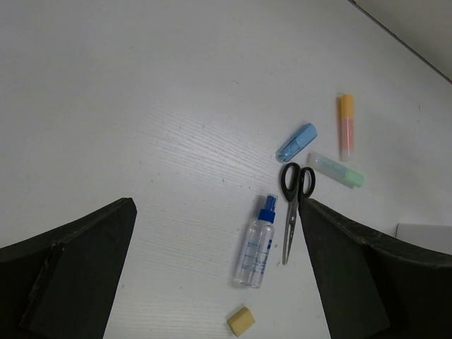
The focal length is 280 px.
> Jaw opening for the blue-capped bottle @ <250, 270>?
3.8 centimeters
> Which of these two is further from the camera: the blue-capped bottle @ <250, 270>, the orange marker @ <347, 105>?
The orange marker
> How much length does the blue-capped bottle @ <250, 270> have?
12.9 centimeters
